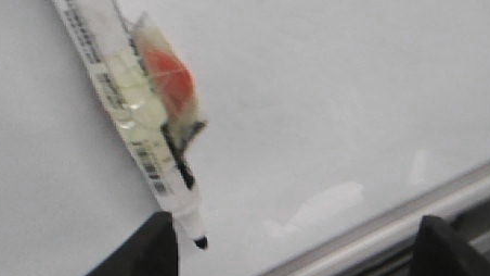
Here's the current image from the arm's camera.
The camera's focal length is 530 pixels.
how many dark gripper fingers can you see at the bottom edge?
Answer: Two dark fingers are visible.
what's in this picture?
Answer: A blurry close-up of a white pen-like item with black markings and a dark tip, next to a small red and pale thing on a whitish surface.
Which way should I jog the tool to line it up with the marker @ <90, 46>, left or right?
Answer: left
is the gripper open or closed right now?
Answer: It's open.
